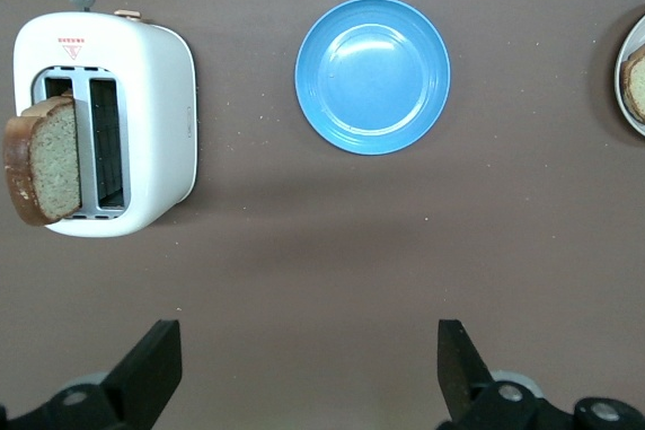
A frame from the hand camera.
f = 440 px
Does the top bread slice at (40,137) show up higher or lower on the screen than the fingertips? higher
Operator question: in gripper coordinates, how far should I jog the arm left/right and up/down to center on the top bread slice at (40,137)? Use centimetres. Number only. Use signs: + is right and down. (-24.1, -6.7)
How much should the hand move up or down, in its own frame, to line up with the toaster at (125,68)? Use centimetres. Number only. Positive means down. -13.1
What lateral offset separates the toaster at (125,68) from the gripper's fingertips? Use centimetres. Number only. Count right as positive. -19.3
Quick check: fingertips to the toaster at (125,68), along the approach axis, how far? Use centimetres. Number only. 26.1
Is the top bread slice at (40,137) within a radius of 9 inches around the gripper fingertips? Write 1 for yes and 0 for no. 0
